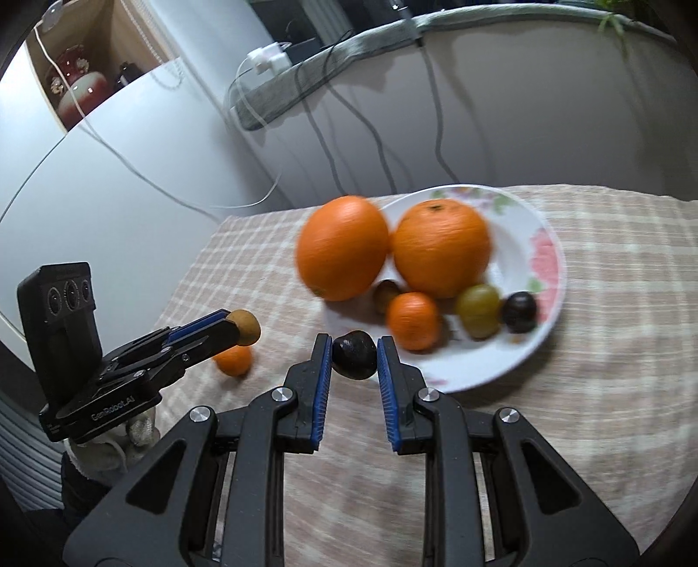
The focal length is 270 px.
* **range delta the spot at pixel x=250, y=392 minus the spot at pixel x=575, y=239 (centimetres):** 5.0
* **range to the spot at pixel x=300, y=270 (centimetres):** 17.9
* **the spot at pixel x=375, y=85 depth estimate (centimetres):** 35.2
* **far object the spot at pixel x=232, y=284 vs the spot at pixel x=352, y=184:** spot at pixel x=352, y=184
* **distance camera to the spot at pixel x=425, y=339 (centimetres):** 15.6
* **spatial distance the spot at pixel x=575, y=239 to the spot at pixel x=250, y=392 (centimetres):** 31.6
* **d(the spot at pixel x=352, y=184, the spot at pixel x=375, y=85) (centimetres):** 23.4
